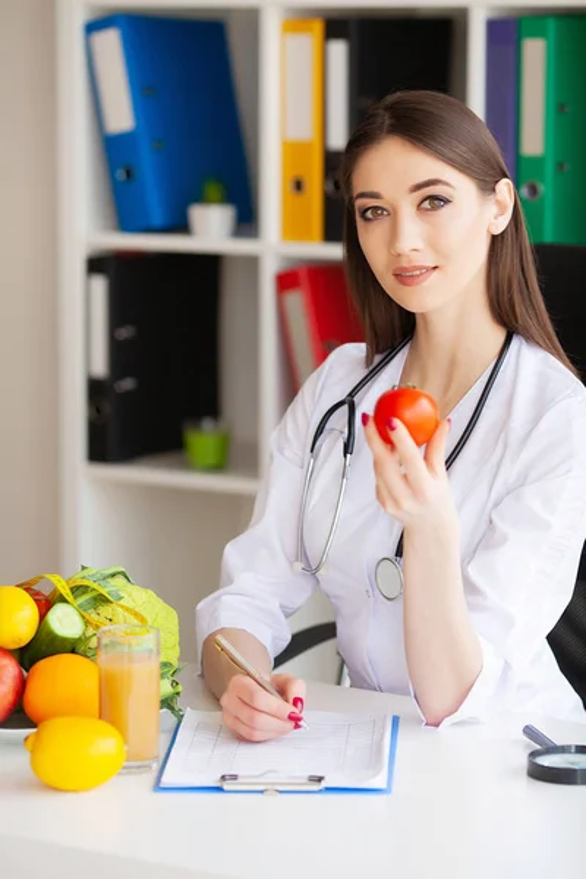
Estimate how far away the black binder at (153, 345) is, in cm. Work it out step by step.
Edge pixels: (153, 253), (153, 454)
Actual span ~ 29.6 cm
Span in the image = 454 - 253 = 201 px
Focal length ~ 2080 px
Depth = focal length * actual span / span in the image = 2080 * 29.6 / 201 = 306.3 cm
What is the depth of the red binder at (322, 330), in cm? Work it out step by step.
Edge pixels: (280, 271), (305, 381)
Actual span ~ 15.4 cm
Span in the image = sqrt((305 - 280)**2 + (381 - 271)**2) = 113 px
Depth = focal length * actual span / span in the image = 2080 * 15.4 / 113 = 283.5 cm
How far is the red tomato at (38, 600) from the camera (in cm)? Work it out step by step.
Edge pixels: (25, 586), (43, 619)
Actual span ~ 3.3 cm
Span in the image = sqrt((43 - 25)**2 + (619 - 586)**2) = 38 px
Depth = focal length * actual span / span in the image = 2080 * 3.3 / 38 = 180.6 cm
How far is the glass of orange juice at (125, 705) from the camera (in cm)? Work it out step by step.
Edge pixels: (127, 625), (132, 768)
Actual span ~ 12.0 cm
Span in the image = sqrt((132 - 127)**2 + (768 - 625)**2) = 143 px
Depth = focal length * actual span / span in the image = 2080 * 12.0 / 143 = 174.5 cm
